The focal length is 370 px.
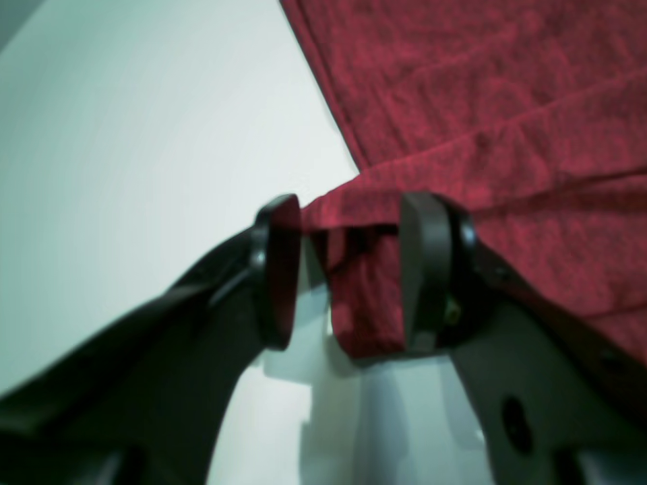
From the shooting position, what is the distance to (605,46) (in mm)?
119

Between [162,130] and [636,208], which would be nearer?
[636,208]

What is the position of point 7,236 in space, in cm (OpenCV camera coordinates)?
(-24.5, -0.5, 30.9)

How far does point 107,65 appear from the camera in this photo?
10.44 inches

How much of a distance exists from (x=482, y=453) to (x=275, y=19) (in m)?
0.218

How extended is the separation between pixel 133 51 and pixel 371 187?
0.204 m

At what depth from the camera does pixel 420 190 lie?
141 mm

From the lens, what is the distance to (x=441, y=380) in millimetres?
132

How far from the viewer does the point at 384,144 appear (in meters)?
0.154

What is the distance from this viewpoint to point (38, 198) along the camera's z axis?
0.291 meters

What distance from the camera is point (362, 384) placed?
0.484 feet

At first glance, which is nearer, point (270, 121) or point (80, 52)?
point (270, 121)

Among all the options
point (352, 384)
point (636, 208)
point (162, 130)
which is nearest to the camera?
point (636, 208)

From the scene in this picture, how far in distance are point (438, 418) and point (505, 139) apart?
10.7 centimetres

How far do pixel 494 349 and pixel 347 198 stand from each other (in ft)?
0.297

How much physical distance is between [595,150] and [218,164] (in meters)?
0.171

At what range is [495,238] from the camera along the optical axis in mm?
127

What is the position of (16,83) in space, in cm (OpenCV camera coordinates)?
(-25.7, -13.4, 33.2)

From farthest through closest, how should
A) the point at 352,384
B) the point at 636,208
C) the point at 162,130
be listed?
the point at 162,130 > the point at 352,384 > the point at 636,208

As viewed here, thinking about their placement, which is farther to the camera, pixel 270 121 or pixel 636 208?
pixel 270 121

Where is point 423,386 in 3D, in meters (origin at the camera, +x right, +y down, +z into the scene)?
(0.038, 0.055, 0.135)

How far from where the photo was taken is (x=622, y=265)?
0.106 m

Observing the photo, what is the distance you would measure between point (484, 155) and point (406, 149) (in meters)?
0.031
